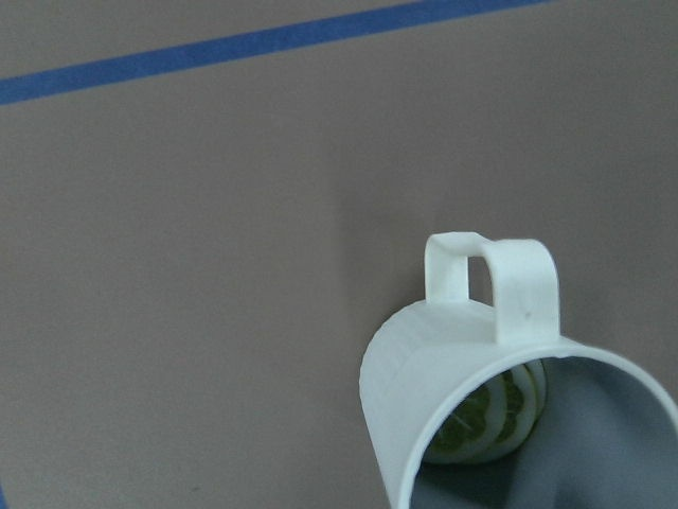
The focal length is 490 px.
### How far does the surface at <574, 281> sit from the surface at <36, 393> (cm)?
24.1 cm

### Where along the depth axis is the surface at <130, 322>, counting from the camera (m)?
0.209 m

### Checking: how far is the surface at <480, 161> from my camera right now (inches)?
8.6 in

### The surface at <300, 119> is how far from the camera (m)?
0.208 m

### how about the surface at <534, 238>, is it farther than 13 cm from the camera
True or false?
true

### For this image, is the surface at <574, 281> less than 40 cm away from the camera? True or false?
true

